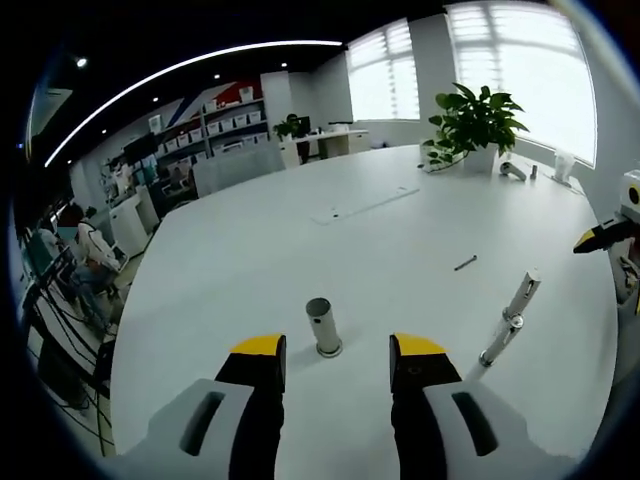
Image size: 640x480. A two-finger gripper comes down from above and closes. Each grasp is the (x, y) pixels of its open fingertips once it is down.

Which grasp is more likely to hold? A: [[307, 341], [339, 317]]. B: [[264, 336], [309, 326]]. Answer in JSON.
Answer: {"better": "A", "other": "finger_hits_object"}

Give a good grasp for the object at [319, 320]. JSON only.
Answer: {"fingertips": [[300, 334], [347, 322]]}

